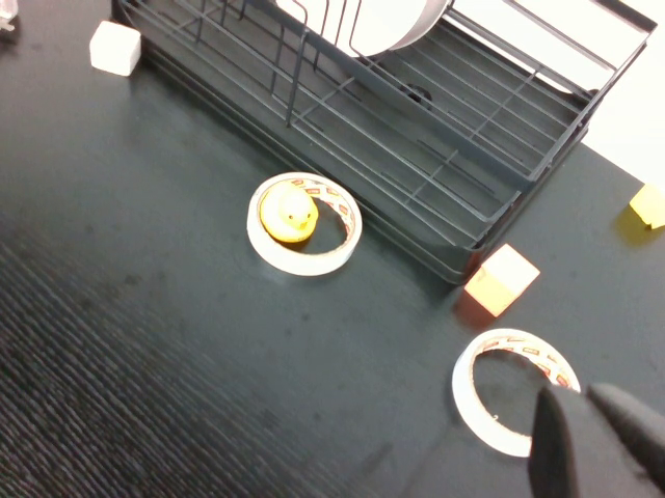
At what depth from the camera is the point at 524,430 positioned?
0.47 m

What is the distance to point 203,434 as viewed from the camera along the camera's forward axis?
410mm

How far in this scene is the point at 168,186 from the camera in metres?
0.51

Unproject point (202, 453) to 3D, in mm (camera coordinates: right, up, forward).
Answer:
(-82, -122, 403)

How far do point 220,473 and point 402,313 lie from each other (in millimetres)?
187

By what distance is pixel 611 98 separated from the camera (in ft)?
2.16

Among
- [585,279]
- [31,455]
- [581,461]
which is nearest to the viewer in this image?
[581,461]

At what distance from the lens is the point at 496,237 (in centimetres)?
53.6

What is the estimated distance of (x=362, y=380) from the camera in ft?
1.51

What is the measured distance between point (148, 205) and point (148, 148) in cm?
6.0

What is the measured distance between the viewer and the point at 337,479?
415mm

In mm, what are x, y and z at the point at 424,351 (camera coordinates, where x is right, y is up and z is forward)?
(72, -68, 486)

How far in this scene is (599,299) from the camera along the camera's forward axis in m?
0.56

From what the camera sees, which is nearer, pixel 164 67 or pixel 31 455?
pixel 31 455

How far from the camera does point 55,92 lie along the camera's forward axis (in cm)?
53.9

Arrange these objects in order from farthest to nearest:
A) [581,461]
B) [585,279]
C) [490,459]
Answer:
[585,279] → [490,459] → [581,461]

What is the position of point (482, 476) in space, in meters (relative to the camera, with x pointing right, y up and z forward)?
(0.106, -0.149, 0.441)

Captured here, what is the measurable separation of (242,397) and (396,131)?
300 millimetres

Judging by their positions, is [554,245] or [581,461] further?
[554,245]

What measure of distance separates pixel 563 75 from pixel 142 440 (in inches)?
22.08

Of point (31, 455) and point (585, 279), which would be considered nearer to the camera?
point (31, 455)

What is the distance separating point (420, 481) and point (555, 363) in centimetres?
14.8

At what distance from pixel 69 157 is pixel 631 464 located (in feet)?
1.63
